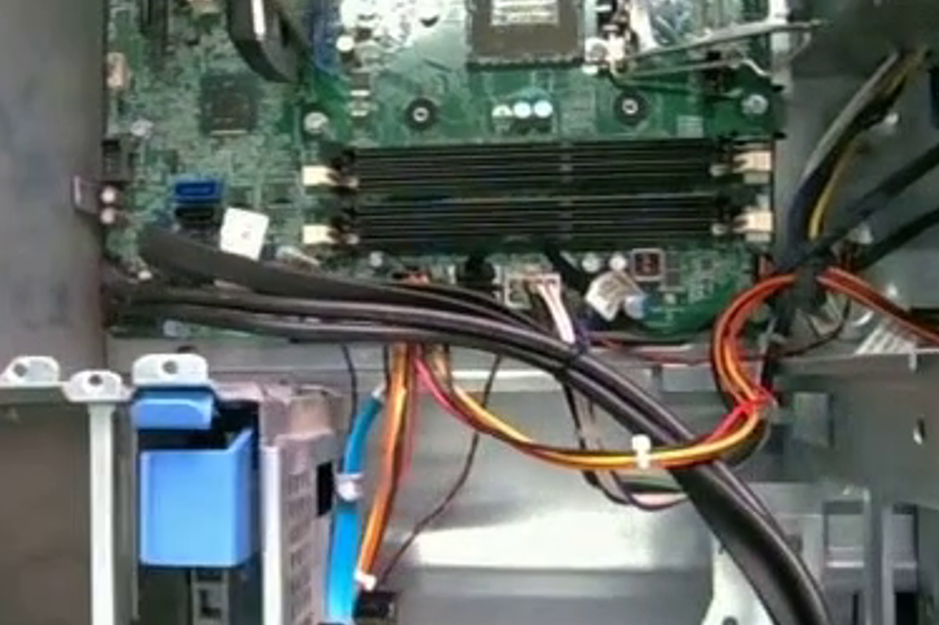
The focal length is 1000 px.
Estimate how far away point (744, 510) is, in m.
0.256
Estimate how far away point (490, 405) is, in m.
0.373
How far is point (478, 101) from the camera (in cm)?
35.9
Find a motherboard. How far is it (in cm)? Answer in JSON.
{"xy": [438, 26], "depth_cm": 36.1}
